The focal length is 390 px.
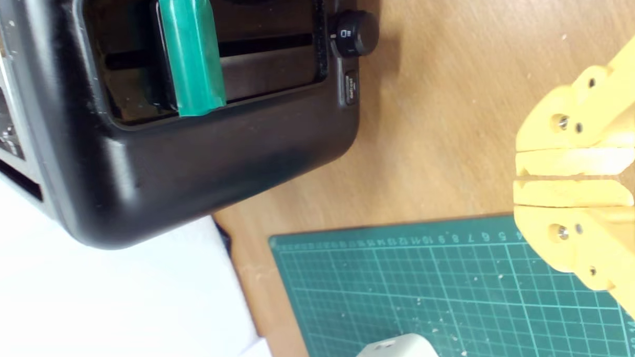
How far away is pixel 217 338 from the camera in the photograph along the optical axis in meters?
0.655

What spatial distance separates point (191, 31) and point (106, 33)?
43mm

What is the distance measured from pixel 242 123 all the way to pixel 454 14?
202 mm

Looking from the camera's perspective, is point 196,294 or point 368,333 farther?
point 196,294

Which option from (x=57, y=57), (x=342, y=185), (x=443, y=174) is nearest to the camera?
(x=57, y=57)

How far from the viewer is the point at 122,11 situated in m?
0.199

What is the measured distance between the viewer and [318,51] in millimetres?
319

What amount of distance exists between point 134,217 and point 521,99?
0.298 meters

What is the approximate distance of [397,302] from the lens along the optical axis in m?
0.459

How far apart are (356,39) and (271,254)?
390mm

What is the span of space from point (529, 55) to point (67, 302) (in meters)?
0.604

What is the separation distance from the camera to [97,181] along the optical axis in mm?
215

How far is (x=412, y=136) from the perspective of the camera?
0.388 m

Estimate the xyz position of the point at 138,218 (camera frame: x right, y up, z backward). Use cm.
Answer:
(-11.0, -2.4, -23.4)

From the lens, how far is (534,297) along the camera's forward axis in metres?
0.351

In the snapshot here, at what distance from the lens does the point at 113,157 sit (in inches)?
8.40

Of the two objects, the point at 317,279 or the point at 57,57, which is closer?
the point at 57,57

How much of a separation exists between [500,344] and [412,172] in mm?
189

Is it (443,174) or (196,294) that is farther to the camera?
(196,294)

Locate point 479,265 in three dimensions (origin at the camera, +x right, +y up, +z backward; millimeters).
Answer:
(154, -83, -377)

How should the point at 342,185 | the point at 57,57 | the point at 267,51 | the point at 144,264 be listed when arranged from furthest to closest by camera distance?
the point at 144,264 → the point at 342,185 → the point at 267,51 → the point at 57,57

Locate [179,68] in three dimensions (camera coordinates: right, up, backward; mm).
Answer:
(-75, 60, -207)

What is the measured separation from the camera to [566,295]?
33.2cm
